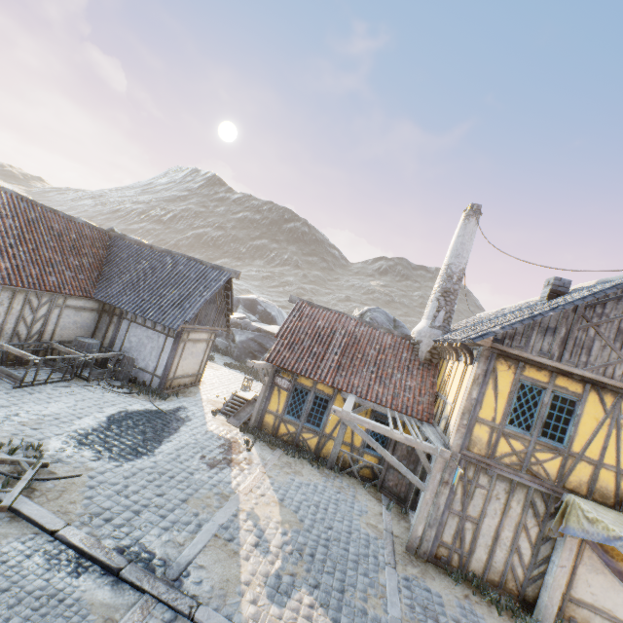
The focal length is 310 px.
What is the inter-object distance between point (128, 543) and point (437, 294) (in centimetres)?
1276

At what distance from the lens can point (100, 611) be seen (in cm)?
461

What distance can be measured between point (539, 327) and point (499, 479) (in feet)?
13.4

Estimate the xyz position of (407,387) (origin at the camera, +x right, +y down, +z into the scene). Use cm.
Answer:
(369, 294, 1199)

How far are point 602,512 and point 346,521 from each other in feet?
19.5

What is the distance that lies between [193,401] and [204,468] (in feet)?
17.0

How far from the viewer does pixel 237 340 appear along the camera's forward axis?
25734mm

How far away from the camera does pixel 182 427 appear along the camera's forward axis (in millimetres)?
10992

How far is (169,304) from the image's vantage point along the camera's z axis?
13305mm

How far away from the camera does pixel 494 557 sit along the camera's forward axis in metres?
7.96

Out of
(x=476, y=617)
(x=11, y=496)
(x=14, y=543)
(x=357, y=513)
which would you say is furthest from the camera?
(x=357, y=513)

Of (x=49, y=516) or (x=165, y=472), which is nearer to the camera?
(x=49, y=516)

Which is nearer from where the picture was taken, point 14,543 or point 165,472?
point 14,543

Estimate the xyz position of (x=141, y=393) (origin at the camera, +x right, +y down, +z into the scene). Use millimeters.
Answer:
(-6914, 3348, 12680)

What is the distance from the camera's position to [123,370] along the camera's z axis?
13227mm

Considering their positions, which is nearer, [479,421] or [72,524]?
[72,524]

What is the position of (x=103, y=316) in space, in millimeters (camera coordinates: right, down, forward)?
(-9481, 244, 14211)

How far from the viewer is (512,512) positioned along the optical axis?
798 centimetres

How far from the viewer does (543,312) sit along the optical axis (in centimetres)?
743

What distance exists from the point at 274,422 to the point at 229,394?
4.65 meters

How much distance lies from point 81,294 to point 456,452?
48.2ft

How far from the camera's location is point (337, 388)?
1176cm

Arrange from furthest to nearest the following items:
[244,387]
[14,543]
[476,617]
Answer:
[244,387]
[476,617]
[14,543]
